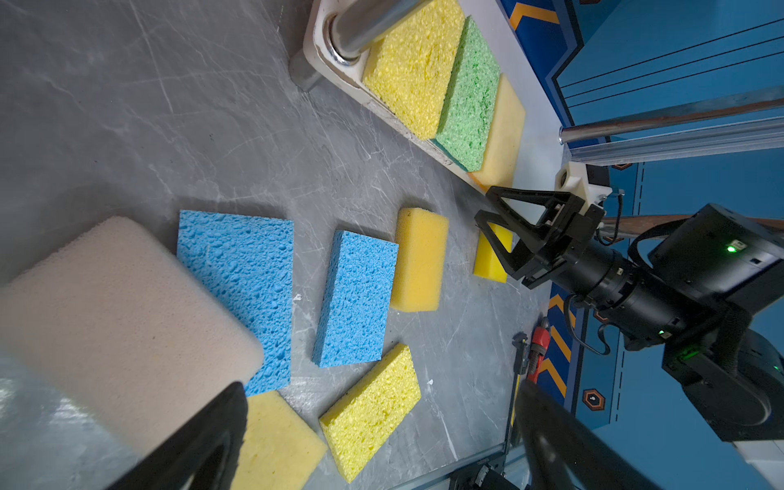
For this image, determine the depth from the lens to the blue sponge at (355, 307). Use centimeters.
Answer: 27.2 centimeters
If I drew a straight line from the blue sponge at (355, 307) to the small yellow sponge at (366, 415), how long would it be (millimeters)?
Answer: 113 millimeters
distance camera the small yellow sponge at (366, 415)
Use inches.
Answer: 11.4 inches
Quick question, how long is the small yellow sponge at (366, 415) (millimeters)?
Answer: 120 millimeters
